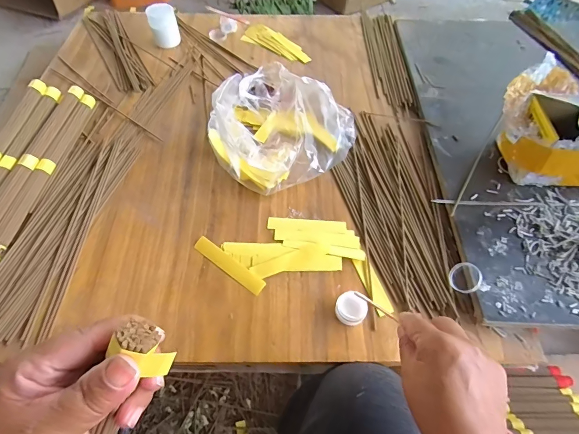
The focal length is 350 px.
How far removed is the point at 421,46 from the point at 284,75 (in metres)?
0.34

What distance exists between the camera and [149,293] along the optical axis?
43.6 centimetres

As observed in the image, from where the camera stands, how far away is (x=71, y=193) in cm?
50.8

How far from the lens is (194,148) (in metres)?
0.57

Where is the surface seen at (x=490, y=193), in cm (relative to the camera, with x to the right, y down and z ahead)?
(29.6, -3.4, 51.1)

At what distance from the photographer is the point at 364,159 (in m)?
0.56

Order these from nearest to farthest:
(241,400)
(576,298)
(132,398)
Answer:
(132,398)
(576,298)
(241,400)

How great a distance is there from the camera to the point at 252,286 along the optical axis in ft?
1.45

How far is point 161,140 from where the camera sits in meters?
0.58

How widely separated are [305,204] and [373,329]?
0.20m

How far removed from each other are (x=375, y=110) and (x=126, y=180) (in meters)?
0.44

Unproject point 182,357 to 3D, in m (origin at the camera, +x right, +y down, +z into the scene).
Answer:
(-0.123, 0.162, 0.399)

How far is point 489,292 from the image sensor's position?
42.4 centimetres

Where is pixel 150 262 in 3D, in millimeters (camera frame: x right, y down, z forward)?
(-184, 60, 460)

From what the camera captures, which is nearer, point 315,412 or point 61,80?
point 315,412

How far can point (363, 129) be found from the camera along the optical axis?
0.61m

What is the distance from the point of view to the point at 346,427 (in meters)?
0.34

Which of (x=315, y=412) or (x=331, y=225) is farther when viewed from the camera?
(x=331, y=225)

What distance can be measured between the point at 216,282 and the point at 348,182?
0.817ft

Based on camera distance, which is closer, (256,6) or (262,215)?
(262,215)

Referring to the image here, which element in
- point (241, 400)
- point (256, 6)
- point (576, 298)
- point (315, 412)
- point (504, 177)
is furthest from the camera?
point (256, 6)

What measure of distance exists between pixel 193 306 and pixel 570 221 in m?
0.52

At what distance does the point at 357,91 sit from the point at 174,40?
0.39 metres
